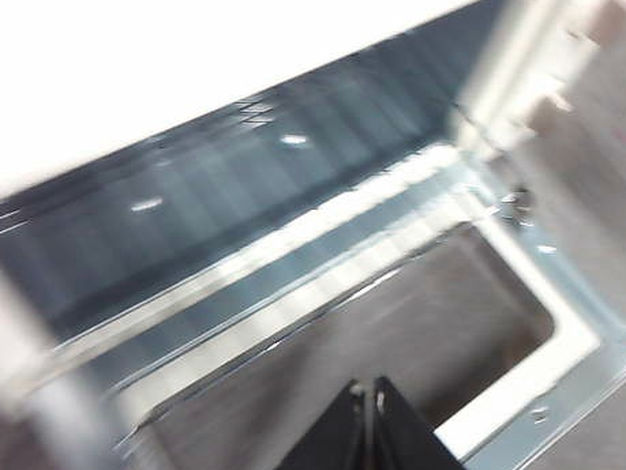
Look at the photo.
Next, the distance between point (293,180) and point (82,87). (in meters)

roughly 0.220 meters

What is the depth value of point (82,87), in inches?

It's about 6.8 inches away.

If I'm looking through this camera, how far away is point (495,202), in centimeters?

Its depth is about 40.4 centimeters.

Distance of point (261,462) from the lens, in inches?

Its depth is about 13.2 inches.

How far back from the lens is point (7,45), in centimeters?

Somewhere near 16.0 centimeters.

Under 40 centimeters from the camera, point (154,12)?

yep

